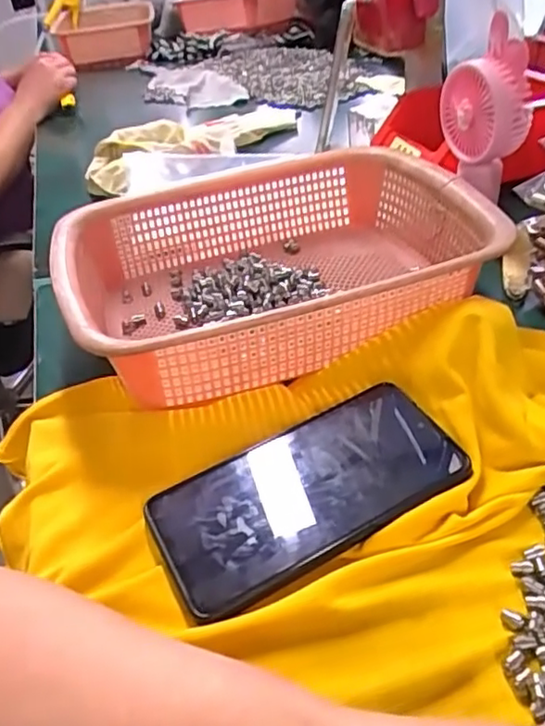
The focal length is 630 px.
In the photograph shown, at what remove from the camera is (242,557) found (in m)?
0.308

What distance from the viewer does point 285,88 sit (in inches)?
40.90

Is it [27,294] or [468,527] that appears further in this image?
[27,294]

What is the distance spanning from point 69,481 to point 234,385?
11.3 cm

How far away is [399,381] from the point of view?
386 mm

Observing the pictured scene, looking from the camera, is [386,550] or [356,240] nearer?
[386,550]

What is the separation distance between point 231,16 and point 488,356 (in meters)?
1.213

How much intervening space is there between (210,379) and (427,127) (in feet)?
1.503

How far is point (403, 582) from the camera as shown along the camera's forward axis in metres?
0.301

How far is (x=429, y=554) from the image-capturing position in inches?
12.28

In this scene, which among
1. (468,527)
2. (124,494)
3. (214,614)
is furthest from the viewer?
(124,494)

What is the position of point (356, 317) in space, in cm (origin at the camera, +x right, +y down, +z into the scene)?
(5.2, -2.8, 39.0)

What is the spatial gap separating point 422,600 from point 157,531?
133 mm

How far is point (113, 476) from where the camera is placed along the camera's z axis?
1.202 feet

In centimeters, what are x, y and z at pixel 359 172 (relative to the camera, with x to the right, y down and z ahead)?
(7.4, -16.2, 53.5)

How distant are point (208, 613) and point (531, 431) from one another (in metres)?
0.192

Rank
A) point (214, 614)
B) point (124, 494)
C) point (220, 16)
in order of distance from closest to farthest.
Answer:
point (214, 614), point (124, 494), point (220, 16)

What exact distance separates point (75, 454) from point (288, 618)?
0.170 metres

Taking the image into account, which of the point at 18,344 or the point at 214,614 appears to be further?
the point at 18,344

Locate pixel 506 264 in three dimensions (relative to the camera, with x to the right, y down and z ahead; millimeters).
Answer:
(186, -79, 504)

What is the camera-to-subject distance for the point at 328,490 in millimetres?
330

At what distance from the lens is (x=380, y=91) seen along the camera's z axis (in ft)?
3.132

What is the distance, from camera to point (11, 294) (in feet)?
3.525
